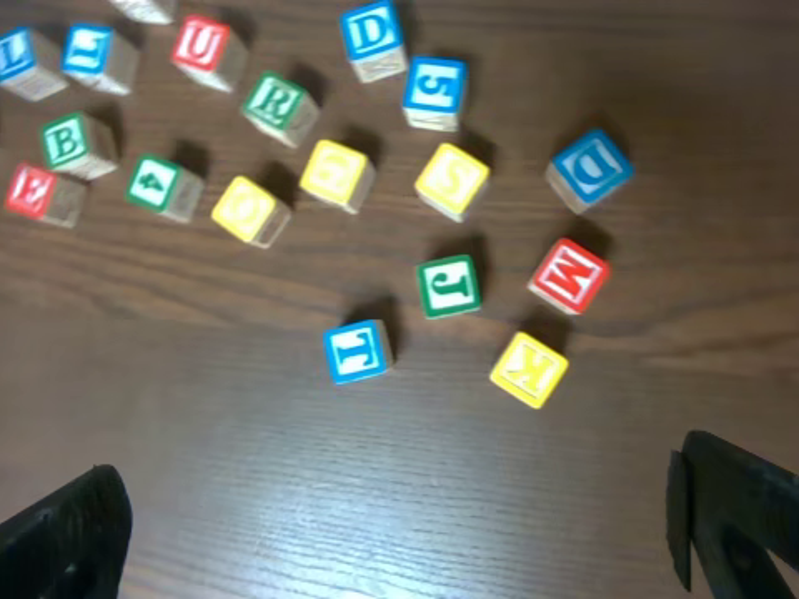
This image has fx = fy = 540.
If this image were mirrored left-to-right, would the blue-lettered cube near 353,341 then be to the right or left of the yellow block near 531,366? Right.
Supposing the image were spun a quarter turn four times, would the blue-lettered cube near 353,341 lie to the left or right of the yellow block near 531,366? Left.
